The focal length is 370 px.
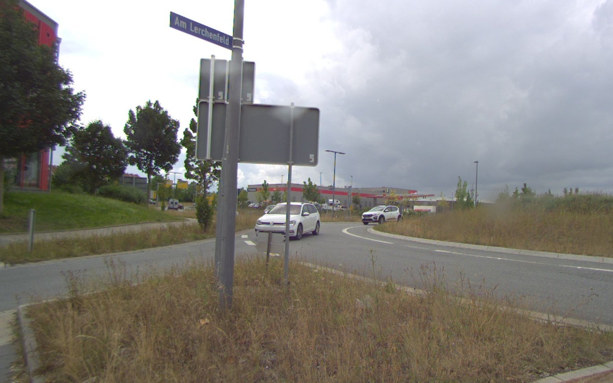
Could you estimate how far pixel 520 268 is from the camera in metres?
7.62

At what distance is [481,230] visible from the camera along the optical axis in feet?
43.7

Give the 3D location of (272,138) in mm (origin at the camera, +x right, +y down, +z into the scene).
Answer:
(-520, -806, 5786)

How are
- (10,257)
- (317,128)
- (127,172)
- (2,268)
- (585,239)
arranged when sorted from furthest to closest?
(127,172), (585,239), (10,257), (2,268), (317,128)

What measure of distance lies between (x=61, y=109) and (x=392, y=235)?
13815 millimetres

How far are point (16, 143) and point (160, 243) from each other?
8.23 meters

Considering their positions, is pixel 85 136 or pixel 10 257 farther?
pixel 85 136

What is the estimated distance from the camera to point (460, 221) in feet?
55.7

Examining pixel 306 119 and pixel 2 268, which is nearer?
pixel 306 119

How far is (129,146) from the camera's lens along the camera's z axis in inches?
1077

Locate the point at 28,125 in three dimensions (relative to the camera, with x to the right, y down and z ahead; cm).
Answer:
(-983, -225, 1359)

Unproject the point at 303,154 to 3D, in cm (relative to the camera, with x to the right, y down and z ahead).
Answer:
(-5, -55, 577)

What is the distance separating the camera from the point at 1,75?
1326 centimetres

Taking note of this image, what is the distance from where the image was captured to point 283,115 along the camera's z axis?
5.80 metres

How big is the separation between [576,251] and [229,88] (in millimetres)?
10263

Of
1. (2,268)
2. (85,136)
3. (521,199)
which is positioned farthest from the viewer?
(85,136)

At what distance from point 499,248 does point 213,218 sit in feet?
29.9

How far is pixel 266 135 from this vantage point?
581 centimetres

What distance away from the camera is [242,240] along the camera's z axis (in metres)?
12.3

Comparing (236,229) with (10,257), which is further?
(236,229)

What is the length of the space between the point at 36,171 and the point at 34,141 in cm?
1173

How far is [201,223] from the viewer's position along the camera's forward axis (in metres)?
17.1

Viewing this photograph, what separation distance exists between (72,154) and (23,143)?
32.4 meters
